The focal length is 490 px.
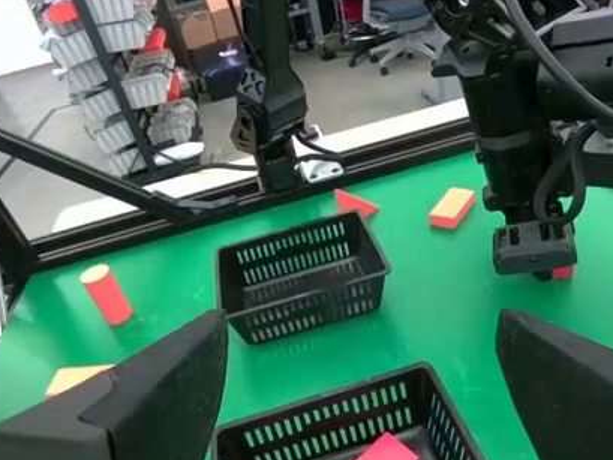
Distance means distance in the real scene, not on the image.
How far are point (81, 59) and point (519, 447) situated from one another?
2416 millimetres

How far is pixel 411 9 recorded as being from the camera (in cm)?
303.0

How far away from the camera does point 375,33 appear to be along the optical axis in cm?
348.2

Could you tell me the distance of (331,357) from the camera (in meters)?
0.403

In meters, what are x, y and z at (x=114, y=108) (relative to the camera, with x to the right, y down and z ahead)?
(-0.948, -0.598, 2.427)

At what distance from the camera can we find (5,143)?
0.527m

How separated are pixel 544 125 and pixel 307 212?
304 millimetres

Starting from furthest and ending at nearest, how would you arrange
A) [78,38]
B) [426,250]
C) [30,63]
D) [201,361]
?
[30,63]
[78,38]
[426,250]
[201,361]

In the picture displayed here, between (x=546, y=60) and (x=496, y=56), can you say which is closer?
(x=546, y=60)

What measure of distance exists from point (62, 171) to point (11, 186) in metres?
2.812

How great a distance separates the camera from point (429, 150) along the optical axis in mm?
632

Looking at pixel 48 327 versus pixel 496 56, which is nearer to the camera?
pixel 496 56

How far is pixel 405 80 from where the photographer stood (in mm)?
3119

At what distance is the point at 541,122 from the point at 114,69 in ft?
7.601

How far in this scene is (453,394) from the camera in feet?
1.152

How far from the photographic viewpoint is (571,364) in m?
0.078

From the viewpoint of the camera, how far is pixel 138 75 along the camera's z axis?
2421 mm

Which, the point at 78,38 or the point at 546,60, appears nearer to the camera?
the point at 546,60

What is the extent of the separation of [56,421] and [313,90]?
131.66 inches

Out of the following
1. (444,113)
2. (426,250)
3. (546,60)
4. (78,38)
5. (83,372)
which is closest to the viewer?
(546,60)

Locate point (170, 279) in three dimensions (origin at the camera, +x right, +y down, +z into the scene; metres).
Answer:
(-0.152, 0.055, 0.542)

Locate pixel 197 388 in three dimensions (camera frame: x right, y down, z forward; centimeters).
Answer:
(-1.9, 2.8, 8.5)

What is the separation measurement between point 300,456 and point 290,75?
1.336 ft
